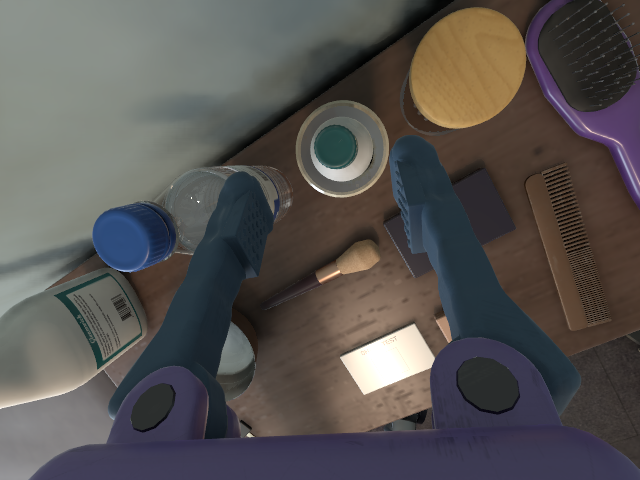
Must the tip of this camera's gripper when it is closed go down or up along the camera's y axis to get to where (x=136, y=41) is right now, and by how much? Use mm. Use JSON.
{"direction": "up", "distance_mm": 63}

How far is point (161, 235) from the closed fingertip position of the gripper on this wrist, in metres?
0.082

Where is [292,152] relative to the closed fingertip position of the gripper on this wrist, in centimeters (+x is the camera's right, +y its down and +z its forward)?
(-3.2, -7.1, 20.2)

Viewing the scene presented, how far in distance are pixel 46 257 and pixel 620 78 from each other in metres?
0.576

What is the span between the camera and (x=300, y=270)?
367mm

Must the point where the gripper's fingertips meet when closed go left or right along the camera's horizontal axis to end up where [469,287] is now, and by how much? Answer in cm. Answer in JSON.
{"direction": "right", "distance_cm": 3.0}

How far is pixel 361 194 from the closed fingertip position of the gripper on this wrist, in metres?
0.208

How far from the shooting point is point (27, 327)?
11.38 inches

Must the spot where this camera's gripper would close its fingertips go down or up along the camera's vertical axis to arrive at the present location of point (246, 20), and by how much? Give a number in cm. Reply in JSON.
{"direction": "up", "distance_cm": 9.3}

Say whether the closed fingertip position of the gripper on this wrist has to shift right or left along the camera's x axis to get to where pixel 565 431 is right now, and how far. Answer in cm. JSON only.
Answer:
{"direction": "right", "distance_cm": 2.7}

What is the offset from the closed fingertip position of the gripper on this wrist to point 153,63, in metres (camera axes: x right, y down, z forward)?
(-0.085, -0.064, 0.021)

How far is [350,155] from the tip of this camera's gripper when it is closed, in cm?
6.7

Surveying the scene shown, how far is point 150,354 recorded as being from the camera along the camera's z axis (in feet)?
0.255

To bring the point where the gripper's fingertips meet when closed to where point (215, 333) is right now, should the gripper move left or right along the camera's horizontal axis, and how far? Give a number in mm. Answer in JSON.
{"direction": "left", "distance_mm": 33}

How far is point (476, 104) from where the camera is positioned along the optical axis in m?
0.216

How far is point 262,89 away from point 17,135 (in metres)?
0.165

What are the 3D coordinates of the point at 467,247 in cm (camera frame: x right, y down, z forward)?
(3.7, 0.2, 7.8)

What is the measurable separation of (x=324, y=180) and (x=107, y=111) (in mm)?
162

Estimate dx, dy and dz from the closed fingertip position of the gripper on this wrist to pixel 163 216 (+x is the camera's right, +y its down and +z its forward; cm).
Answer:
(-8.0, 1.1, 2.0)

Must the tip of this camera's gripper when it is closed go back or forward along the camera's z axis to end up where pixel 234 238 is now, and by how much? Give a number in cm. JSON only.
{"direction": "back", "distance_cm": 2.8}
